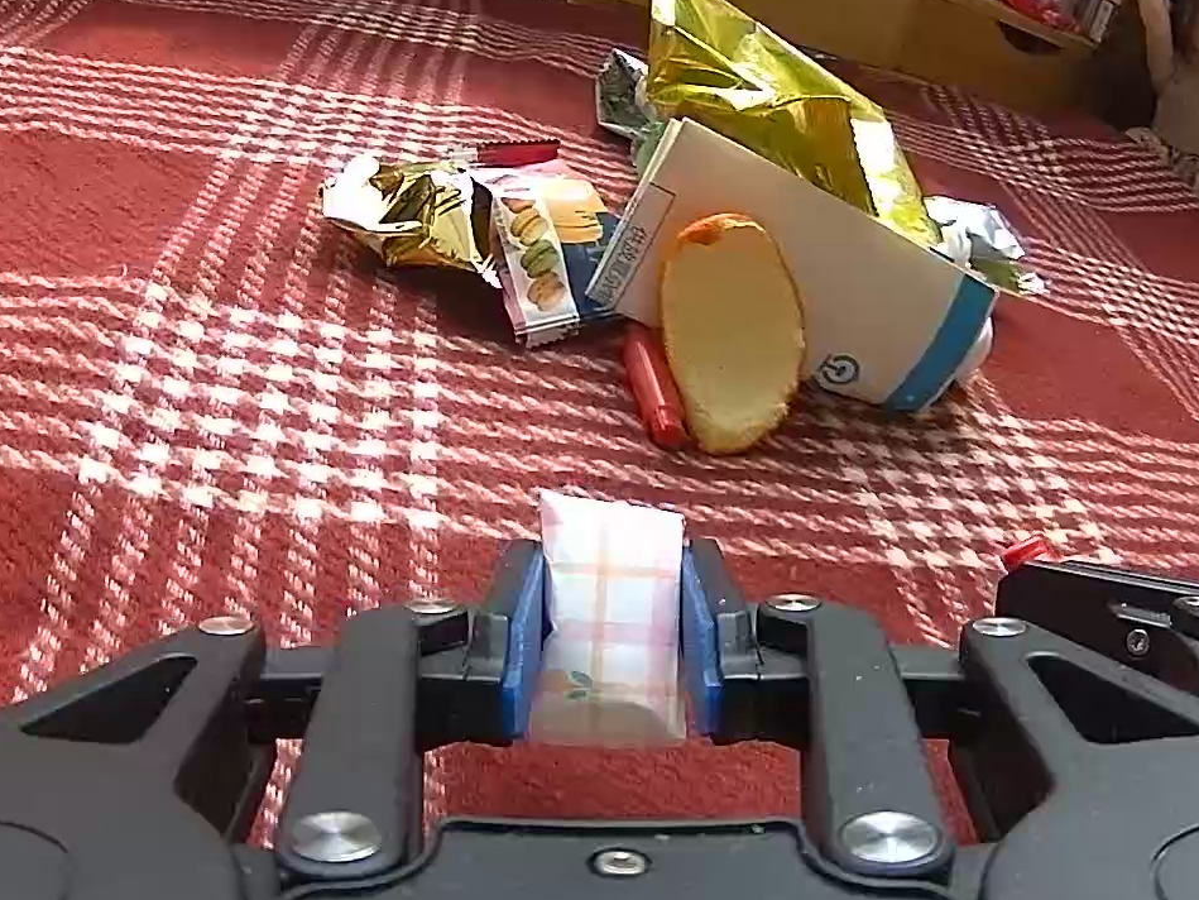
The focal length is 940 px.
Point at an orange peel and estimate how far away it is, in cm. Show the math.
Pixel: (733, 330)
Edges: (704, 218), (760, 439)
Size in the image = √((760 - 704)² + (439 - 218)²) = 228 px
True size ≈ 6.5 cm
Depth = focal length · true size / size in the image = 940 · 6.5 / 228 = 26.8 cm
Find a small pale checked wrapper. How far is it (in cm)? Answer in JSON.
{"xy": [609, 614], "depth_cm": 13.9}
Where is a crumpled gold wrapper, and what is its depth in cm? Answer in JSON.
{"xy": [404, 204], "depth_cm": 28.9}
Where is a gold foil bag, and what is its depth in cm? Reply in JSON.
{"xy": [765, 96], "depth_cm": 28.6}
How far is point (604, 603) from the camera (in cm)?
14.0
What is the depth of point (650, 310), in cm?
28.1
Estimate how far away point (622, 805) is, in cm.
16.6
